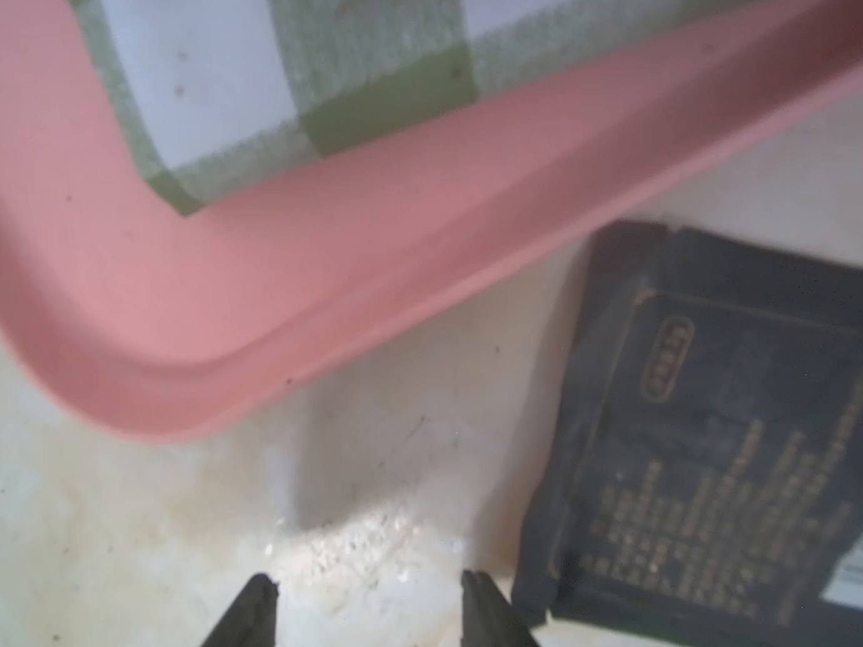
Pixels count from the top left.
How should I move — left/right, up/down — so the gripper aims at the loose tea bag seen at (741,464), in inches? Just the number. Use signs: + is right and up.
(2.6, 1.4)
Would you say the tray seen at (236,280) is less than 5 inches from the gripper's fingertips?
Yep
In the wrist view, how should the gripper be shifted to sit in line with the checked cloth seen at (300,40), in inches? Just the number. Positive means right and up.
(-0.4, 3.8)
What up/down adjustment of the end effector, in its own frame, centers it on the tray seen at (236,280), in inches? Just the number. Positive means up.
2.4
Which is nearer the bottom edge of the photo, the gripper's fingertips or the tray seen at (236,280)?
The gripper's fingertips
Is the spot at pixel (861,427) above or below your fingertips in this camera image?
Above
